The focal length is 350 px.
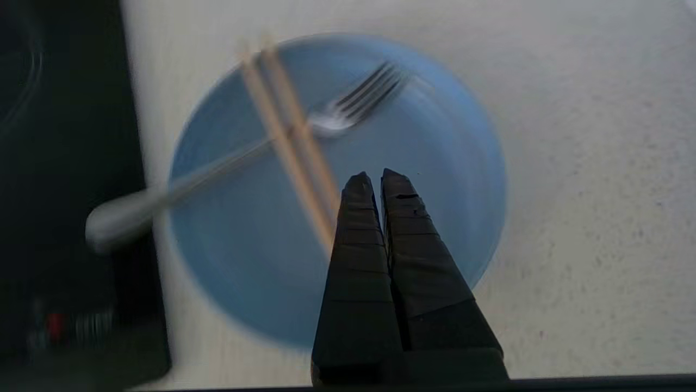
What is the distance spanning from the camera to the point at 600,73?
10.29 inches

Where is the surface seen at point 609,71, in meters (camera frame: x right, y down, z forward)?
(0.197, -0.099, 0.261)

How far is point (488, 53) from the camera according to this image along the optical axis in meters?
0.28

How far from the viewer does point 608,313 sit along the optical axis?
0.695ft

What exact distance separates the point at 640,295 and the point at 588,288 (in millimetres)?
32

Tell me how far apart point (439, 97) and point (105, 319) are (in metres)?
0.26

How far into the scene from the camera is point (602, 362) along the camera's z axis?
20.4 centimetres

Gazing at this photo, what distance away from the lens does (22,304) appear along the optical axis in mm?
221

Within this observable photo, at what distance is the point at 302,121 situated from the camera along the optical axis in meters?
0.26

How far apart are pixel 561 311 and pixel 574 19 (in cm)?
23.1

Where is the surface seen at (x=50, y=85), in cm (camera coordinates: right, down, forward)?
(-22.2, -8.9, 26.3)

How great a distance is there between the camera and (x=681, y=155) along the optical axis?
0.23m

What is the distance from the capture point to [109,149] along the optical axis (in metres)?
0.25

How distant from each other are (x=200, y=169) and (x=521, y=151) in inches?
8.75

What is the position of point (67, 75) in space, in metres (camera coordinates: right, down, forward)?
(-0.212, -0.098, 0.266)

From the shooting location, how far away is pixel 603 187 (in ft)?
0.77

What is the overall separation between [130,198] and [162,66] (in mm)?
114

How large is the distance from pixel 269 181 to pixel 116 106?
13.3 cm
